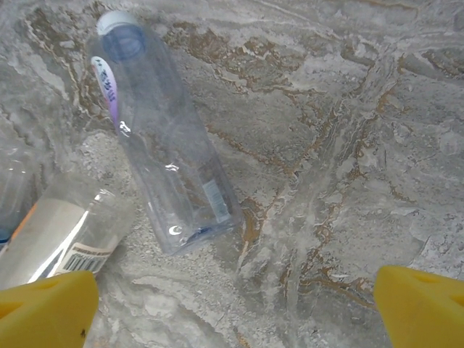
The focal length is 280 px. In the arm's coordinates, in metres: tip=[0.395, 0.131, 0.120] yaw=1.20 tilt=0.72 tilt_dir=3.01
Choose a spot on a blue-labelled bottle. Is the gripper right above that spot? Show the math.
Blue-labelled bottle: at (181, 179)
Spot straight below the gripper: (266, 263)
Gap right in the picture ≈ -0.061 m
Gap up in the picture ≈ 0.061 m
Picture right, in the arm's axes = (cos(yaw), sin(yaw)) = (cos(1.20), sin(1.20)) = (0.362, 0.932)
Picture up, in the arm's axes = (-sin(yaw), cos(yaw)) = (-0.932, 0.362)
Move = gap right · picture right + gap up · picture up = -0.061 · (0.362, 0.932) + 0.061 · (-0.932, 0.362) = (-0.079, -0.035) m
Goal = tip + move = (0.395, 0.131) + (-0.079, -0.035) = (0.316, 0.096) m
Length of the move = √((-0.079)² + (-0.035)²) = 0.086 m
Lined up (within 0.02 m)? 0.086 ≥ 0.02, so no
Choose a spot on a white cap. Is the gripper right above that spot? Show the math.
White cap: at (113, 18)
Spot straight below the gripper: (266, 263)
Gap right in the picture ≈ -0.100 m
Gap up in the picture ≈ 0.176 m
Picture right, in the arm's axes = (cos(yaw), sin(yaw)) = (cos(1.20), sin(1.20)) = (0.362, 0.932)
Picture up, in the arm's axes = (-sin(yaw), cos(yaw)) = (-0.932, 0.362)
Move = gap right · picture right + gap up · picture up = -0.100 · (0.362, 0.932) + 0.176 · (-0.932, 0.362) = (-0.200, -0.029) m
Goal = tip + move = (0.395, 0.131) + (-0.200, -0.029) = (0.195, 0.102) m
Length of the move = √((-0.200)² + (-0.029)²) = 0.202 m
Lined up (within 0.02 m)? 0.202 ≥ 0.02, so no
